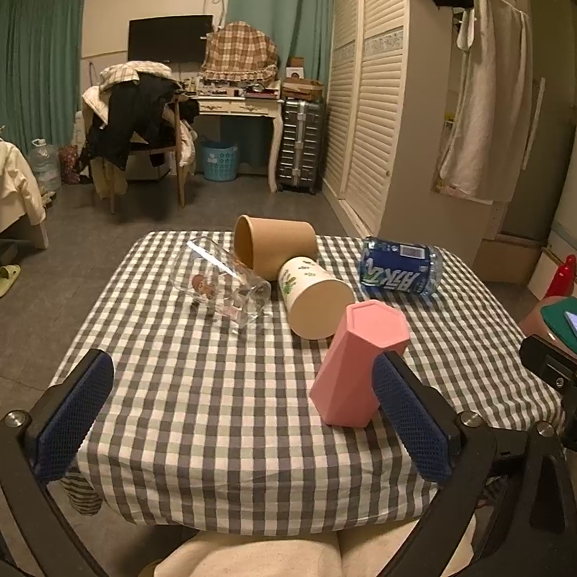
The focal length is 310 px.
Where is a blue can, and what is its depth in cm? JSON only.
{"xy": [388, 265], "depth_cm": 36.3}
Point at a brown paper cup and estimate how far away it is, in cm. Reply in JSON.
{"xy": [266, 244], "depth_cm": 35.9}
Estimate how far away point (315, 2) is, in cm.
185.1
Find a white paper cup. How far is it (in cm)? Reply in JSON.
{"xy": [314, 297], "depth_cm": 29.6}
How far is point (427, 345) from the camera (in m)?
0.304
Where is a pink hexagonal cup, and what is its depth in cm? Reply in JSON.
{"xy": [374, 327], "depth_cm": 19.9}
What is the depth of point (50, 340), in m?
0.916
